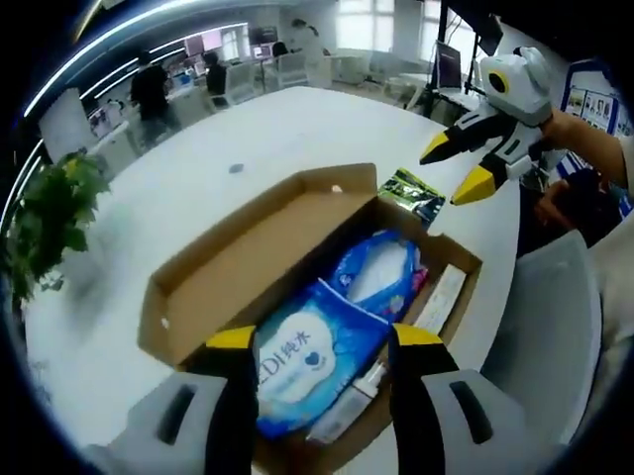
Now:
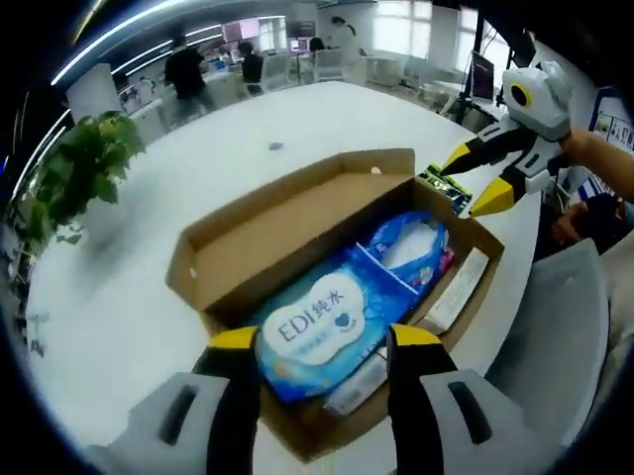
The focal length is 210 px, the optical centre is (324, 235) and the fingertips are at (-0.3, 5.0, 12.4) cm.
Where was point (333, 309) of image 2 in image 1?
[301, 349]
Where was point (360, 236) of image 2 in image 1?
[322, 269]
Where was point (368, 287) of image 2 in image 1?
[335, 323]
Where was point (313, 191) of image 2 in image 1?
[274, 218]
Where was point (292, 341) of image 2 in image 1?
[266, 383]
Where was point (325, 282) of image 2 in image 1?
[291, 323]
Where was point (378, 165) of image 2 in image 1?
[339, 183]
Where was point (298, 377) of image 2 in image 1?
[278, 413]
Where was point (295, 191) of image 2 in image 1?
[257, 220]
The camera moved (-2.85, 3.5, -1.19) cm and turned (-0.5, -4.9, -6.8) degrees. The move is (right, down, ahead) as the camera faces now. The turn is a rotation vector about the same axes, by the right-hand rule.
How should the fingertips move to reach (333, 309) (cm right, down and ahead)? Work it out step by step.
Same point in image 1: (301, 349)
Lens distortion: too large to triangulate
Depth by eye ≈ 20.1 cm
Right of the camera ≈ 0.9 cm
Down from the camera ≈ 7.4 cm
Offset = (right, down, depth) − fingertips = (0.9, 7.4, 20.1) − (-0.3, 5.0, 12.4) = (1.2, 2.4, 7.7) cm
Would closing now pinch that exact spot? no
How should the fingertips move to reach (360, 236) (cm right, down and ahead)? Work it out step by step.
Same point in image 1: (322, 269)
Lens distortion: small
Corrected for the turn = (322, 269) rotated by (0.5, 4.9, 6.8) degrees = (336, 268)
Shift in y = 268 − 236 = 32 px
Pixels from centre = 268 − 235 = 33 px
Depth = (focal length × move down − pixels from centre × move ahead) / shift = (210 × 3.5 − 33 × (-1.19)) / 32 = (735 − (-39.27)) / 32 = 774.27 / 32 = 24.2 cm
Right of the camera = (x − centre x) × depth / focal length = (360 − 324) × 24.2 / 210 = 4.1 cm
Down from the camera = (y − centre y) × depth / focal length = (236 − 235) × 24.2 / 210 = 0.1 cm
Offset = (right, down, depth) − fingertips = (4.1, 0.1, 24.2) − (-0.3, 5.0, 12.4) = (4.4, -4.9, 11.8) cm
Would closing now pinch that exact spot? no
